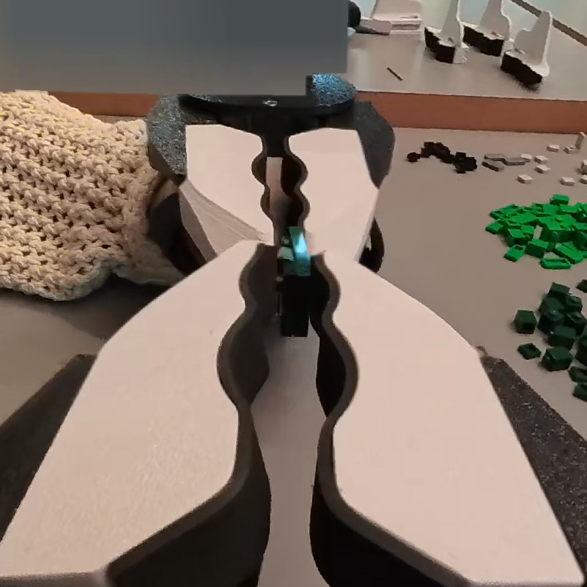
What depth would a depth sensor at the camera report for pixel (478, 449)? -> 78 mm.
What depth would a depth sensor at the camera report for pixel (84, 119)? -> 333 mm.
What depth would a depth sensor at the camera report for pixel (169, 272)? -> 303 mm.
